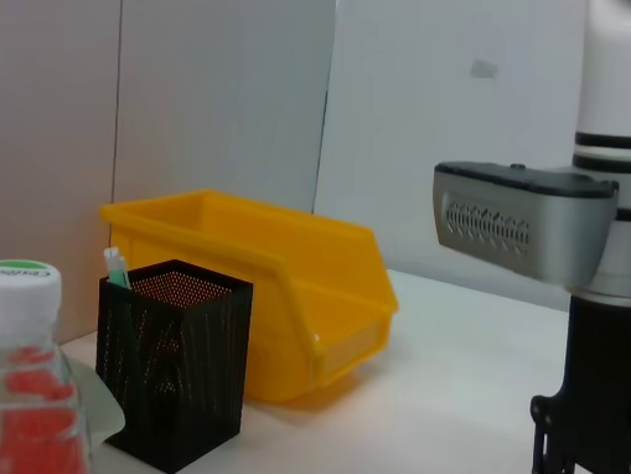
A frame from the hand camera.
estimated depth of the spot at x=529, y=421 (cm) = 60.8
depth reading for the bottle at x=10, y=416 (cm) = 26.5
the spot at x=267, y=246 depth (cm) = 69.5
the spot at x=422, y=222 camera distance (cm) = 99.0
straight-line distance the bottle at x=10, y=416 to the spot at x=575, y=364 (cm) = 25.3
